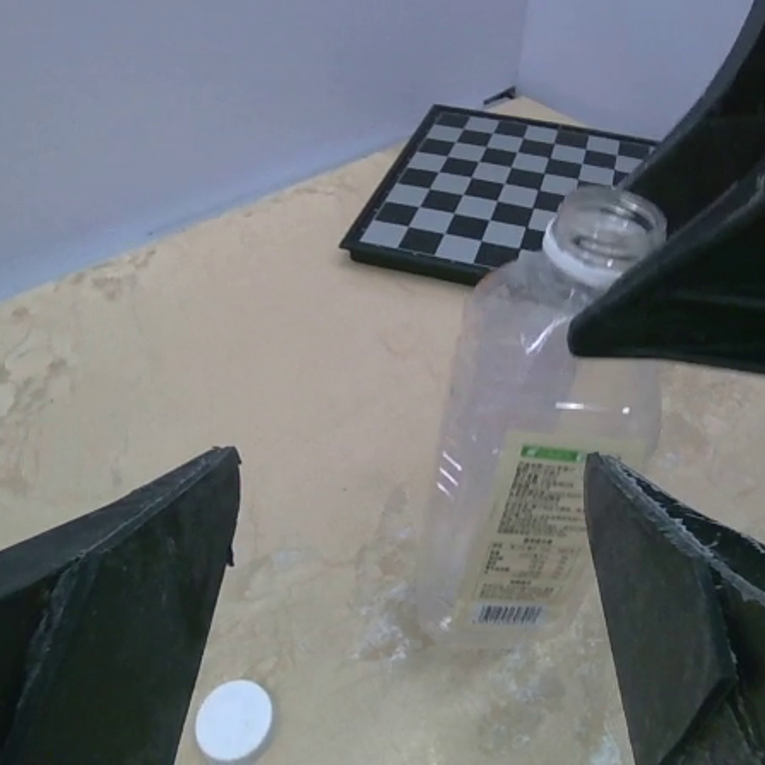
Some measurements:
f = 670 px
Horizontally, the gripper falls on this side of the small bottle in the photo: left
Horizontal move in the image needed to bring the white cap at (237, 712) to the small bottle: right.
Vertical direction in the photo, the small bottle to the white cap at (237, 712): down.
